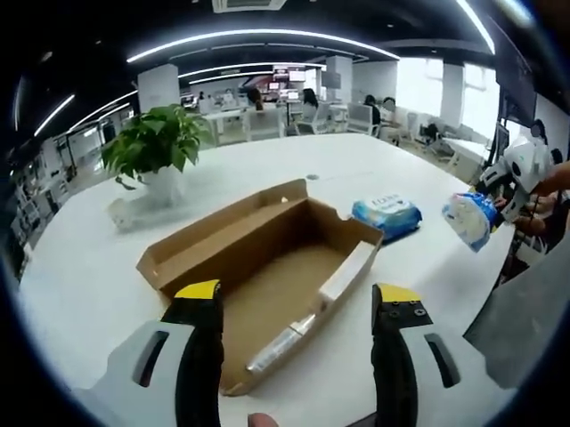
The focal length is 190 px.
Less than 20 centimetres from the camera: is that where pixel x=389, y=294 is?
yes
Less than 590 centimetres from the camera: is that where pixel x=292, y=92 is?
yes
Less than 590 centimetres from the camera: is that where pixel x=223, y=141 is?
yes
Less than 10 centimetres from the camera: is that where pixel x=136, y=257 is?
no
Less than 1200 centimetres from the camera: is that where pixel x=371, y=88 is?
yes
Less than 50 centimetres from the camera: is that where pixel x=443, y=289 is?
yes
